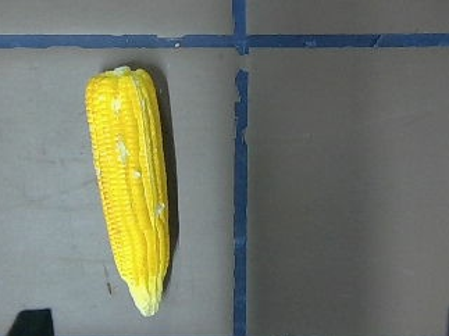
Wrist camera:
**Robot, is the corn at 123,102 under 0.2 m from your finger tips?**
no

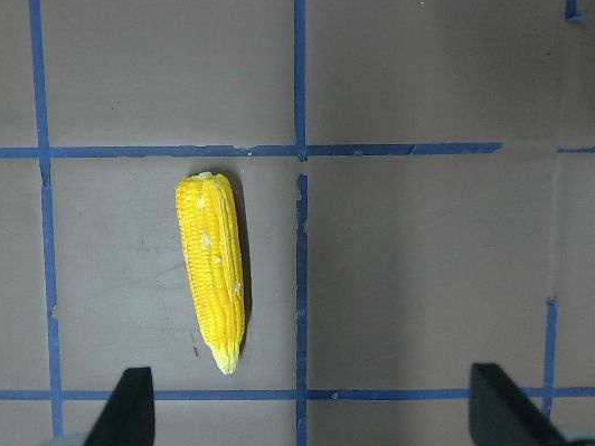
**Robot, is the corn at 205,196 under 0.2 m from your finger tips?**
no

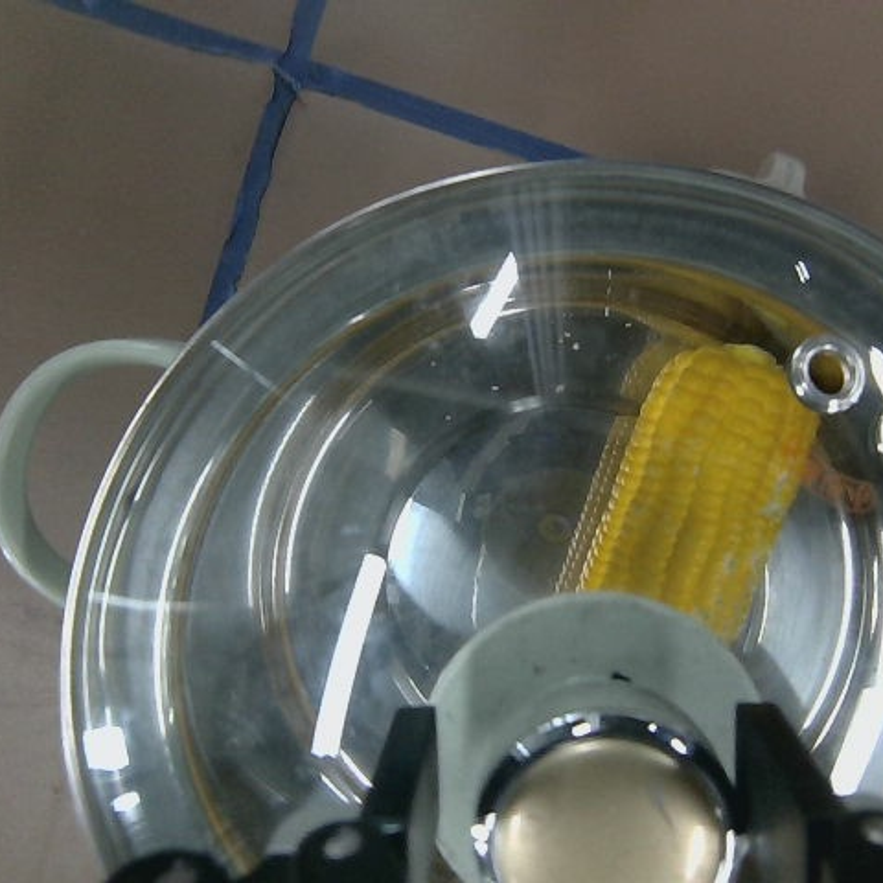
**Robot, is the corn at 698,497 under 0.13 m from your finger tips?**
yes

